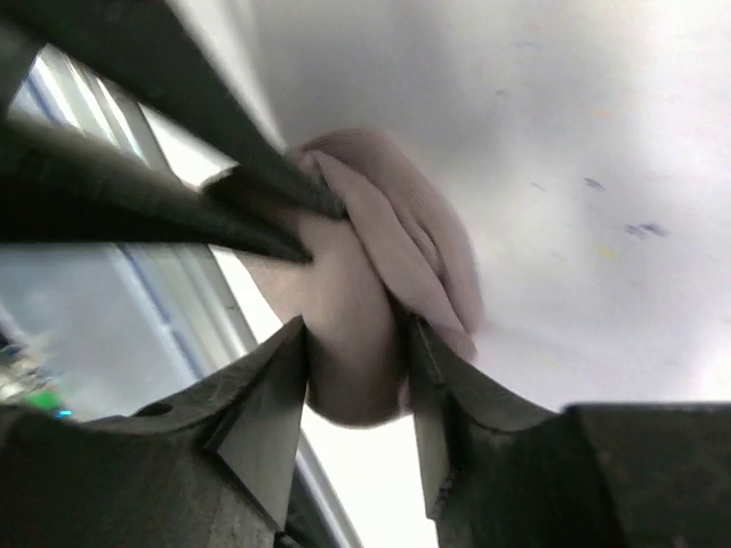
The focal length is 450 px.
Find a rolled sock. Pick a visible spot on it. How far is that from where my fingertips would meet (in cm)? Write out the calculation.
Where the fingertips would meet: at (358, 327), depth ~ 14.9 cm
Rolled sock: at (348, 274), depth ~ 12.6 cm
Ahead = object depth - fingertip depth = 12.6 - 14.9 = -2.3 cm
Right of the fingertips ~ -0.2 cm
Down from the fingertips ~ -1.8 cm
Straight-line distance = sqrt(ahead**2 + right**2 + down**2) = sqrt((-2.3)**2 + (-0.2)**2 + (-1.8)**2) = 2.9 cm
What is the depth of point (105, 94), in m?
0.20
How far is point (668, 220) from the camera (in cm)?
10.2
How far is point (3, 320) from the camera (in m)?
0.58
